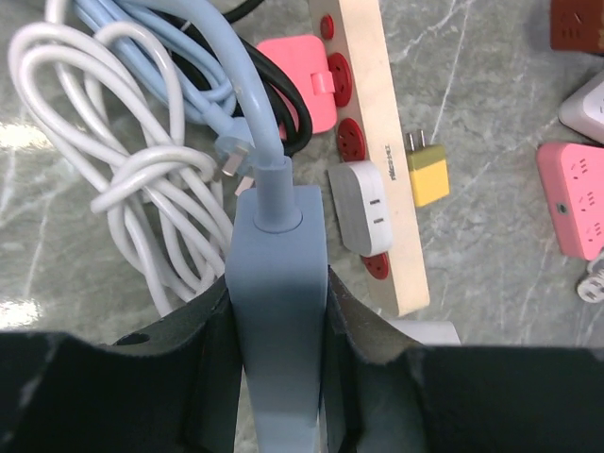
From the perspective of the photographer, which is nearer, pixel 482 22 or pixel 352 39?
pixel 352 39

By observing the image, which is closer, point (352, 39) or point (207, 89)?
point (207, 89)

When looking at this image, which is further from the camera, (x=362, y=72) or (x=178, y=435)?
(x=362, y=72)

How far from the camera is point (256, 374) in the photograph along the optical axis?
0.130m

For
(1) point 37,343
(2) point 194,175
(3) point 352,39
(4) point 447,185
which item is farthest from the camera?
(4) point 447,185

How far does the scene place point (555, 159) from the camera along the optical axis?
1.293 feet

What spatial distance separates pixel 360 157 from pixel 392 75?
10.1cm

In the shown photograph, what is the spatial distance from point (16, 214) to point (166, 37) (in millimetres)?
127

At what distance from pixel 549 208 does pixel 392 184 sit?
0.947ft

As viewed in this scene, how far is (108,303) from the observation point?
0.227 metres

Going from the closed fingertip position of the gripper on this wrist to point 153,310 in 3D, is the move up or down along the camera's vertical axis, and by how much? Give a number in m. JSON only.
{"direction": "down", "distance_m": 0.036}

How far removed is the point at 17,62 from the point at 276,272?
0.479ft

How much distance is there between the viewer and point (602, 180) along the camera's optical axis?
41.3 cm

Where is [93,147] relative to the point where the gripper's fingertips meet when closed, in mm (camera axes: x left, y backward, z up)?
(88, -18, 55)

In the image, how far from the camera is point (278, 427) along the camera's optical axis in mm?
158

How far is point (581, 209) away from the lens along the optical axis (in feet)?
1.349

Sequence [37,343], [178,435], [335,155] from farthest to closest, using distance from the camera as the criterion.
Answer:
[335,155], [178,435], [37,343]

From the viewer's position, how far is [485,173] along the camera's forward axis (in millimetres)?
377

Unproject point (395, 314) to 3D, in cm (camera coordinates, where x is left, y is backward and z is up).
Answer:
(-7.4, -28.6, -6.7)

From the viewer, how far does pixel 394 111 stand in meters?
0.256

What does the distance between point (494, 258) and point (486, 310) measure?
0.188ft

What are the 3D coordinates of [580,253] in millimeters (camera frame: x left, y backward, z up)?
(-332, -433, -29)

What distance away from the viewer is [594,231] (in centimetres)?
42.6

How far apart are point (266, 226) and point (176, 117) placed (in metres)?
0.115

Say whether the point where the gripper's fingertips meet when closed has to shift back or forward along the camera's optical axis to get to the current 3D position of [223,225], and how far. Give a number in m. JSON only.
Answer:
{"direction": "forward", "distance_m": 0.064}

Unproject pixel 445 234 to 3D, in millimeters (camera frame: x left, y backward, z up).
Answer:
(-142, -359, -5)

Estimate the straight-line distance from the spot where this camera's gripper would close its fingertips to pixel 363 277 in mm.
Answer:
180
